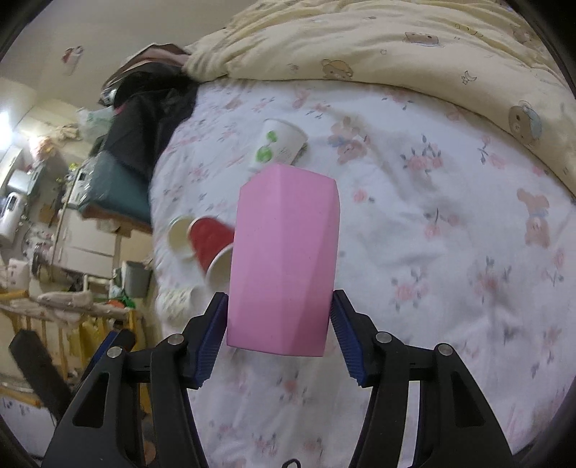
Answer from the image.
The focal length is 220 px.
From where the camera sits, does pixel 284,100 lie nearer than pixel 246,279? no
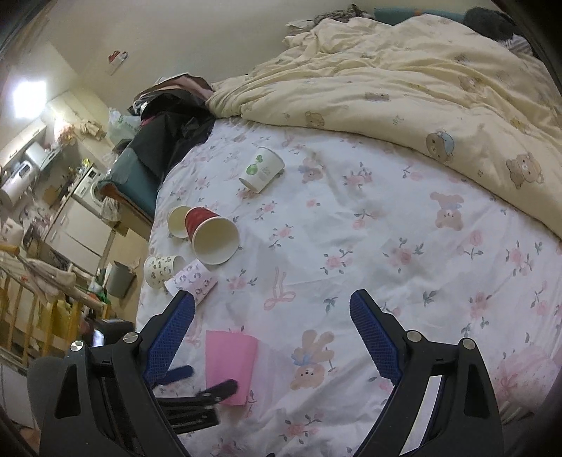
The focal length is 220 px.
From where the camera sits, does pixel 124,204 lie nearer than pixel 293,259? no
